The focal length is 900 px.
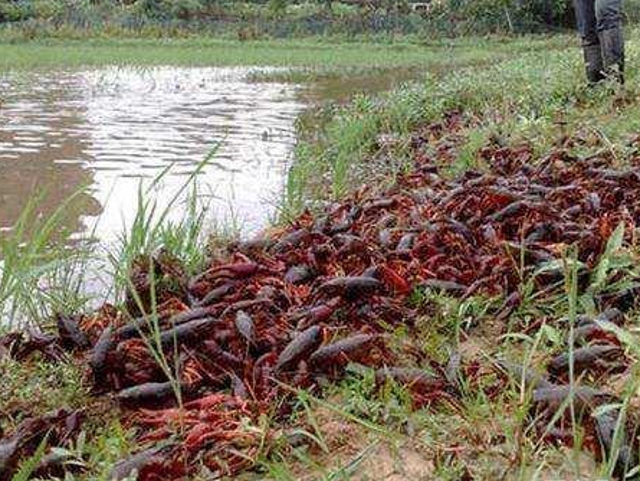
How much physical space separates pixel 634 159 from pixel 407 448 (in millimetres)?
3229

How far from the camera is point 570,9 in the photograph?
39027 millimetres

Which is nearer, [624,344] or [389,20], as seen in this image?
[624,344]

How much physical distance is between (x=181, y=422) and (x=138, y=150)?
612 centimetres

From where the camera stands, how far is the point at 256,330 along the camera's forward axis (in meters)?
3.09

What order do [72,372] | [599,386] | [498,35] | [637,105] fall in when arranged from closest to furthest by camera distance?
[599,386], [72,372], [637,105], [498,35]

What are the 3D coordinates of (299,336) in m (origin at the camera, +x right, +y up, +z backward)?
(-0.07, -0.31, -2.94)

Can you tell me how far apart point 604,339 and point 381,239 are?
4.48ft

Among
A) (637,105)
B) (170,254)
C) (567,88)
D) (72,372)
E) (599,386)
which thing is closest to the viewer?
(599,386)

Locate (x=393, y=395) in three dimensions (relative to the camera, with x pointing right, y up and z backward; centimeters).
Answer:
(22, -45, -264)

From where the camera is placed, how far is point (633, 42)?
13.2m

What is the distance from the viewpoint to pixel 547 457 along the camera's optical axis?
85.9 inches

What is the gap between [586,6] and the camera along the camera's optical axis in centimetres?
786

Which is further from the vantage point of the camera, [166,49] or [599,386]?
[166,49]

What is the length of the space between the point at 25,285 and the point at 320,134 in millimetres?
6236

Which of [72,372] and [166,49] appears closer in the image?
[72,372]

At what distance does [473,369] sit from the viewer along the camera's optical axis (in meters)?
2.74

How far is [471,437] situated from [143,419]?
0.99 meters

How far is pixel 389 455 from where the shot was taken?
2.37 metres

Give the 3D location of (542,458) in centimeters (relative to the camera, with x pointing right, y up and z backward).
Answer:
(54, -53, -217)

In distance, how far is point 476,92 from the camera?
32.6 feet

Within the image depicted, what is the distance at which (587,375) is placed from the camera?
8.72 feet

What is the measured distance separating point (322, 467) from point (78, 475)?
0.67m
